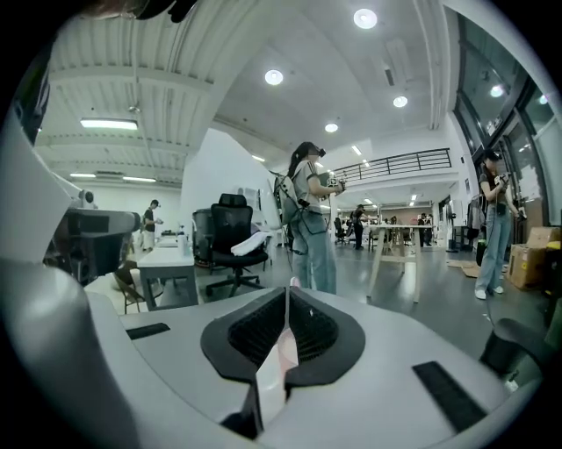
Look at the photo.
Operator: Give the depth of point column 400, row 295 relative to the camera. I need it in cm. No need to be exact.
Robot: 103 centimetres or so.
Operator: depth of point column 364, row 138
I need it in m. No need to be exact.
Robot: It's about 5.10 metres away.
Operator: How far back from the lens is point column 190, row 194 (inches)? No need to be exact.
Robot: 95 inches or so.
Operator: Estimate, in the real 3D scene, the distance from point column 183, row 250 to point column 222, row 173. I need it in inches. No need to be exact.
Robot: It's about 116 inches.
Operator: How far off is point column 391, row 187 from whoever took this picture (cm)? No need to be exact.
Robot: Maybe 433 centimetres.
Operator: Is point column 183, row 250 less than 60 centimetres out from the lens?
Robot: No.
